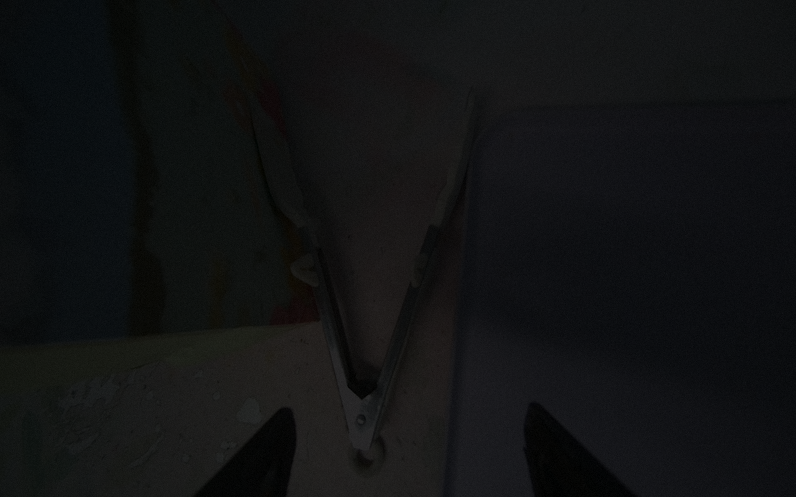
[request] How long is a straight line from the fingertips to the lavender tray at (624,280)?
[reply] 16.0 cm
